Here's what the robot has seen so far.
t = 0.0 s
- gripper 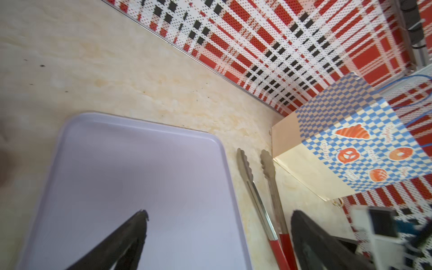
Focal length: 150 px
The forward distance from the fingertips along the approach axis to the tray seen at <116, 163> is 11.6 cm.
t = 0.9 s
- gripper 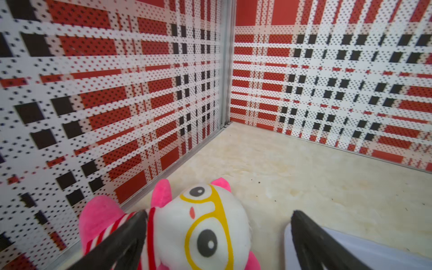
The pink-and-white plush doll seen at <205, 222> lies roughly 7.8 cm from the fingertips.
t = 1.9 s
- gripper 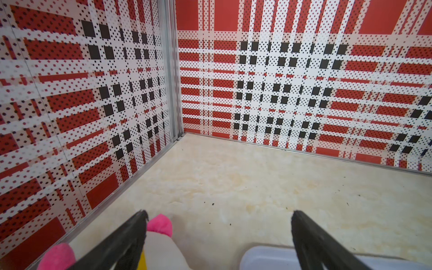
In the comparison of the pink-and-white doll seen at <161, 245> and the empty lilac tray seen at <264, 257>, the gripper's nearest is the pink-and-white doll.
